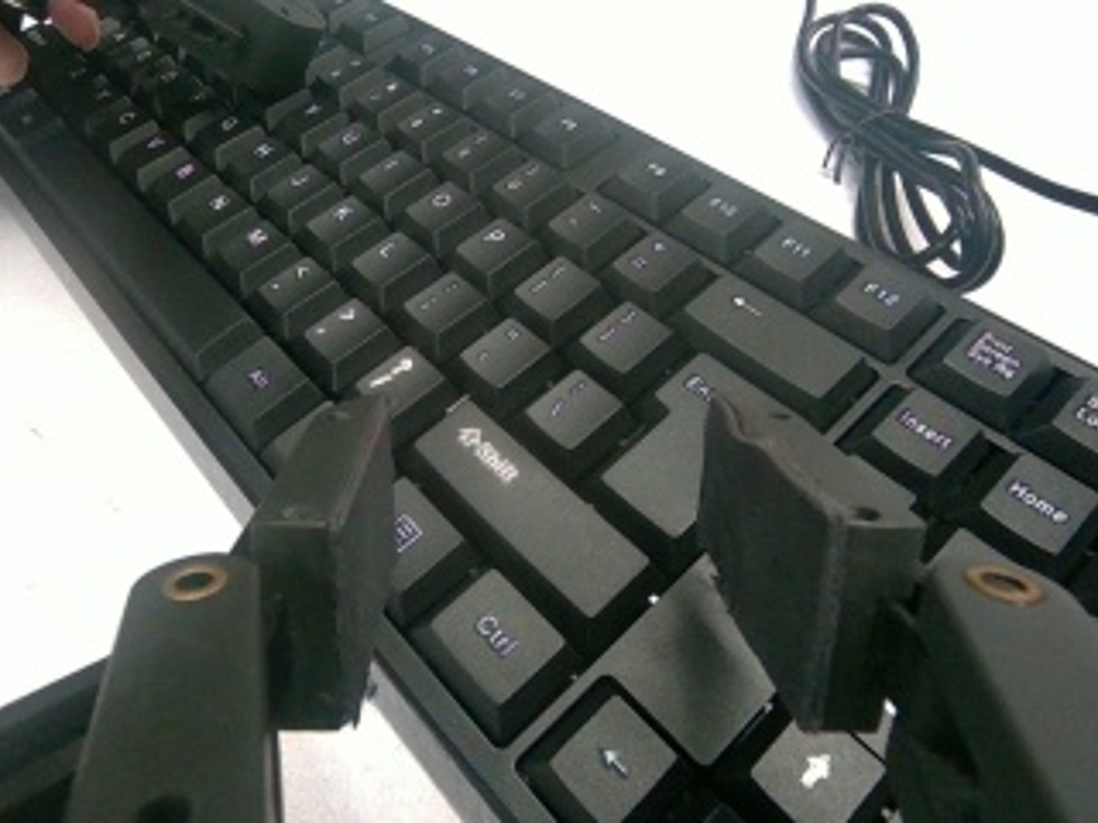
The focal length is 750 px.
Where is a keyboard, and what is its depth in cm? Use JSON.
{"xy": [410, 234], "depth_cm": 17.4}
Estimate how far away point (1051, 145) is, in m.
0.20
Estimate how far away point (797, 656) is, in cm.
7.6
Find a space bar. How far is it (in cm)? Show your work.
Position in the image: (204, 324)
Edge pixels: (107, 270), (162, 224)
Size in pixels = √((162 - 107)² + (270 - 224)²) = 72 px
Real size ≈ 1.7 cm
Distance from the camera = focal length × real size / size in pixels = 750 × 1.7 / 72 = 17.7 cm
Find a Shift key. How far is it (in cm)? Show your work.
Position in the image: (567, 557)
Edge pixels: (436, 429), (625, 618)
Size in pixels = √((625 - 436)² + (618 - 429)²) = 267 px
Real size ≈ 4.7 cm
Distance from the camera = focal length × real size / size in pixels = 750 × 4.7 / 267 = 13.2 cm
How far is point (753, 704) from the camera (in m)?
0.11
